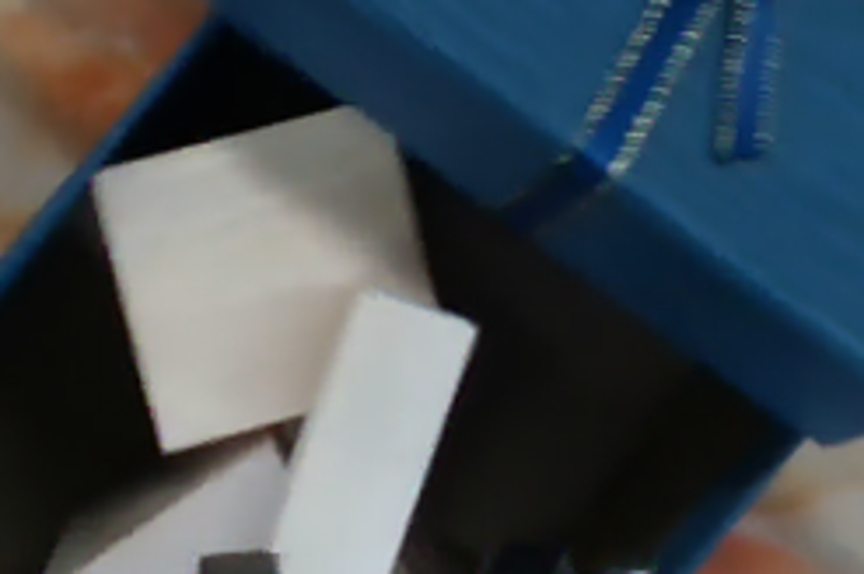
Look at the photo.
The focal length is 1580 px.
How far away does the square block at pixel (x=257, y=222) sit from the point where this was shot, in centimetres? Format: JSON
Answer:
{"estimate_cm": 31.6}
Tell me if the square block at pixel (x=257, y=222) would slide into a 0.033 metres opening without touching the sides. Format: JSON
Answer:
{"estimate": false}
